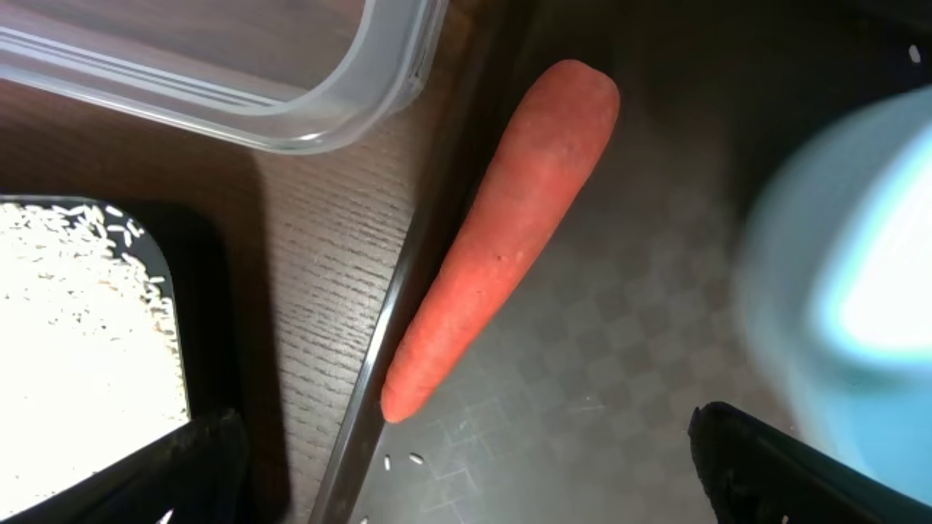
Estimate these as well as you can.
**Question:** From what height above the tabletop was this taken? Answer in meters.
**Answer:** 0.172 m.

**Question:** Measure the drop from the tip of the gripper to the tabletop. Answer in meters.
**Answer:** 0.087 m.

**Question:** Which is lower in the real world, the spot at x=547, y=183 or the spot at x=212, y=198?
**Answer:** The spot at x=212, y=198.

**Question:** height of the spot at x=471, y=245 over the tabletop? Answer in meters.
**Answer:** 0.025 m.

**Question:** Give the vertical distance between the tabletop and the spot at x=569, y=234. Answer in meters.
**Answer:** 0.000 m.

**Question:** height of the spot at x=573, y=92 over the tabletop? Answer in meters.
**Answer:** 0.027 m.

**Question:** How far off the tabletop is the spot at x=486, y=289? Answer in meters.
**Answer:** 0.026 m.

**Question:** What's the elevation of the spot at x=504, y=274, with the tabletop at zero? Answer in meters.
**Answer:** 0.026 m.

